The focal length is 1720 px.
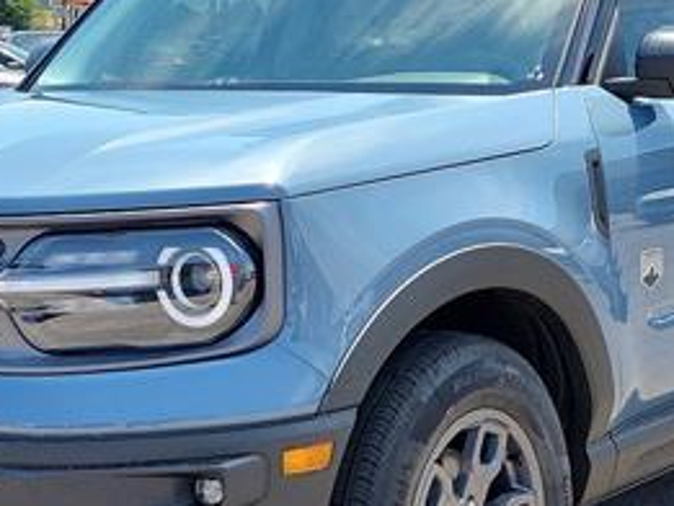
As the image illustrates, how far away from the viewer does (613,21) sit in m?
4.27

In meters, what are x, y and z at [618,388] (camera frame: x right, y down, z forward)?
(0.67, 0.32, 4.08)

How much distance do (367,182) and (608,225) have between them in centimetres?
83

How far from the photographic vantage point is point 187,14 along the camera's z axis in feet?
15.8

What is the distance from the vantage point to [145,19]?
194 inches

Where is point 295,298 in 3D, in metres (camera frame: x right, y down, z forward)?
(-0.08, 0.08, 3.20)

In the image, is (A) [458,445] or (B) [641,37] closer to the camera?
(A) [458,445]

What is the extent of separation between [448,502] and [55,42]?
2.20 m

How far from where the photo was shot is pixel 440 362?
11.6ft

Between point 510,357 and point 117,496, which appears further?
point 510,357

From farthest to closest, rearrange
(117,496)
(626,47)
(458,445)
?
(626,47) > (458,445) > (117,496)

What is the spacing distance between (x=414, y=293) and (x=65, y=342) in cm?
72

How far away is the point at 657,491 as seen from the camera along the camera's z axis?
5.68m

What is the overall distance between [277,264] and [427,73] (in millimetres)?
1120

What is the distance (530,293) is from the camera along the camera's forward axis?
3739 millimetres

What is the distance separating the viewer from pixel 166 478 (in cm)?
308

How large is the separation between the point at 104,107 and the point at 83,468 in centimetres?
124

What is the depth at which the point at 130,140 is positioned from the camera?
3.46m

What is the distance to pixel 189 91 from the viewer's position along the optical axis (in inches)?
170

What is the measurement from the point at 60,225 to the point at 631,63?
1.78 meters

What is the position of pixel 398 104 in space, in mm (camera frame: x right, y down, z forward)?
(138, -330, 3819)

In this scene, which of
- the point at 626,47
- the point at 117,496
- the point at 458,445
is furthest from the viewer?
the point at 626,47

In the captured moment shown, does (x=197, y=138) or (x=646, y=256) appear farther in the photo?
(x=646, y=256)
